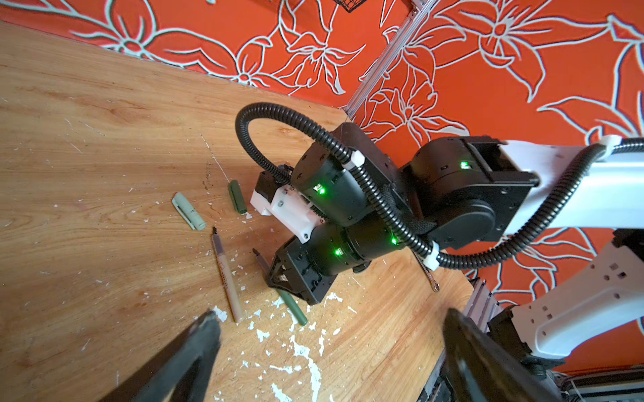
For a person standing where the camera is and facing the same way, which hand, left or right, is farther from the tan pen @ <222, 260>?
right
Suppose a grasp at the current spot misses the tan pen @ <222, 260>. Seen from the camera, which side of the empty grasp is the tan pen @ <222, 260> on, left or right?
left
